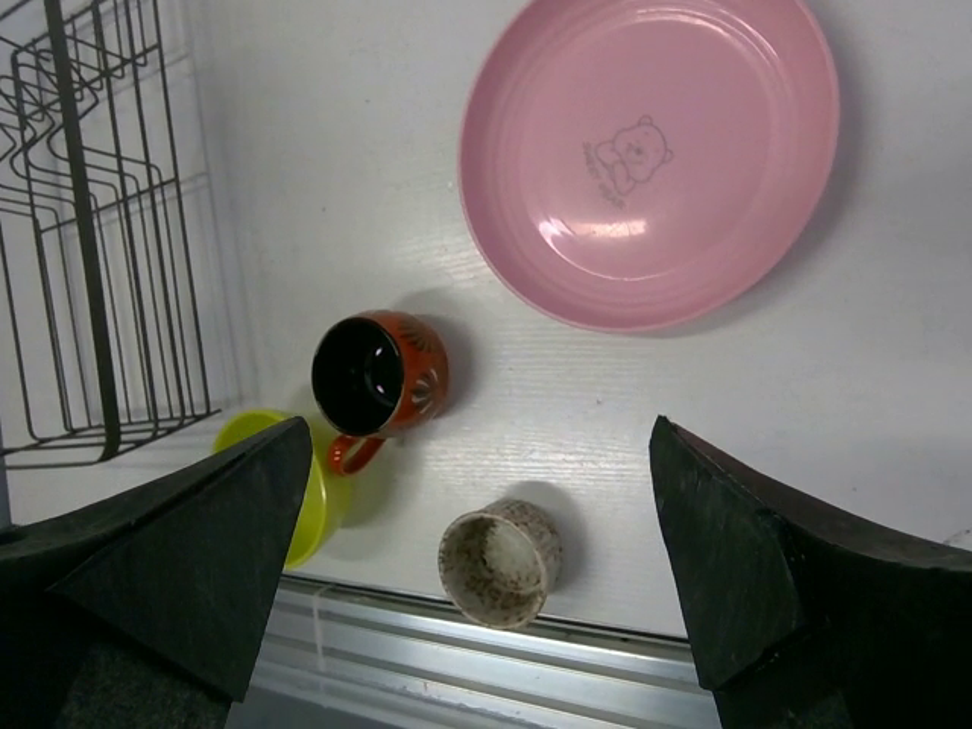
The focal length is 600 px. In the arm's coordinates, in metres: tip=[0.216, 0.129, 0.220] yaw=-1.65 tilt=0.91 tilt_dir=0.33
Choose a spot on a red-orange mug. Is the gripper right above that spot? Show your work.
Red-orange mug: pixel (380, 372)
Going straight down, the gripper lands at: (665, 371)
Gap right in the image ≈ -0.187 m
Gap up in the image ≈ -0.007 m
Image right, in the arm's axes = (cos(yaw), sin(yaw)) = (cos(-1.65), sin(-1.65)) = (-0.079, -0.997)
Image up, in the arm's axes = (-sin(yaw), cos(yaw)) = (0.997, -0.079)
Move = gap right × image right + gap up × image up = -0.187 × (-0.079, -0.997) + (-0.007) × (0.997, -0.079) = (0.008, 0.187) m
Target = tip + move = (0.216, 0.129) + (0.008, 0.187) = (0.224, 0.316) m
Distance to move = √(0.008² + 0.187²) = 0.187 m
Lined up (within 0.02 m)? 0.187 ≥ 0.02, so no
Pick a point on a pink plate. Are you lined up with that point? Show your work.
Pink plate: pixel (649, 140)
Going straight down, the gripper lands at: (665, 371)
Gap right in the image ≈ -0.009 m
Gap up in the image ≈ 0.128 m
Image right, in the arm's axes = (cos(yaw), sin(yaw)) = (cos(-1.65), sin(-1.65)) = (-0.079, -0.997)
Image up, in the arm's axes = (-sin(yaw), cos(yaw)) = (0.997, -0.079)
Move = gap right × image right + gap up × image up = -0.009 × (-0.079, -0.997) + 0.128 × (0.997, -0.079) = (0.128, -0.001) m
Target = tip + move = (0.216, 0.129) + (0.128, -0.001) = (0.344, 0.128) m
Distance to move = √(0.128² + (-0.001)²) = 0.128 m
Lined up (within 0.02 m)? 0.128 ≥ 0.02, so no
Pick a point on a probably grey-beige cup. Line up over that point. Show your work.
Probably grey-beige cup: pixel (501, 553)
Going straight down, the gripper lands at: (665, 371)
Gap right in the image ≈ -0.100 m
Gap up in the image ≈ -0.121 m
Image right, in the arm's axes = (cos(yaw), sin(yaw)) = (cos(-1.65), sin(-1.65)) = (-0.079, -0.997)
Image up, in the arm's axes = (-sin(yaw), cos(yaw)) = (0.997, -0.079)
Move = gap right × image right + gap up × image up = -0.100 × (-0.079, -0.997) + (-0.121) × (0.997, -0.079) = (-0.113, 0.109) m
Target = tip + move = (0.216, 0.129) + (-0.113, 0.109) = (0.103, 0.238) m
Distance to move = √((-0.113)² + 0.109²) = 0.157 m
Lined up already (within 0.02 m)? 0.157 ≥ 0.02, so no
